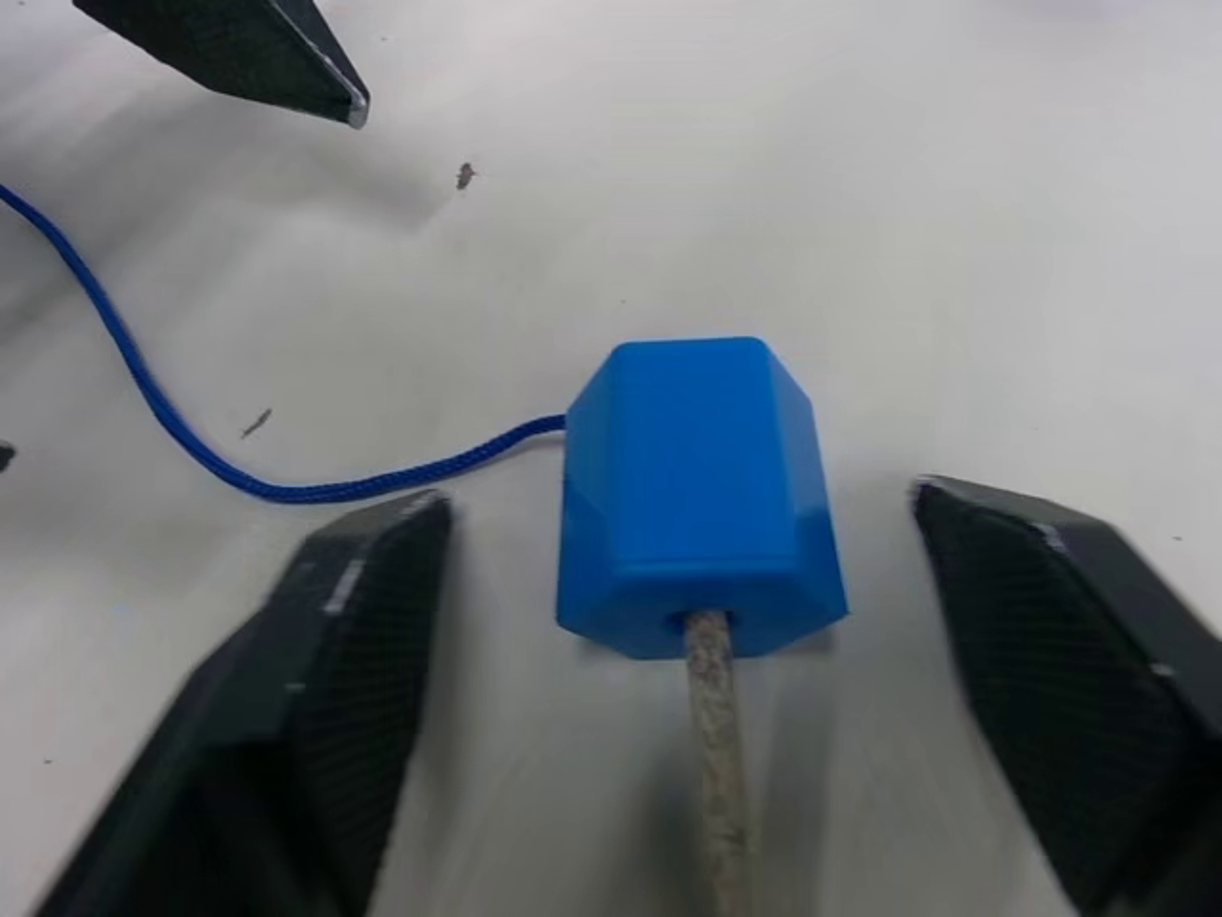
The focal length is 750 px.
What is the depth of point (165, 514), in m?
0.111
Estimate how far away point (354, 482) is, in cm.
11.0
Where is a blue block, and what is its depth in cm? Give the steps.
Position in the image: (694, 469)
Edges: (563, 503), (826, 493)
Size in pixels = √((826 - 563)² + (503 - 493)²) = 263 px
Physical size ≈ 3.2 cm
Distance from the camera = focal length · physical size / size in pixels = 750 · 3.2 / 263 = 9.1 cm
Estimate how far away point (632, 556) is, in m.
0.079
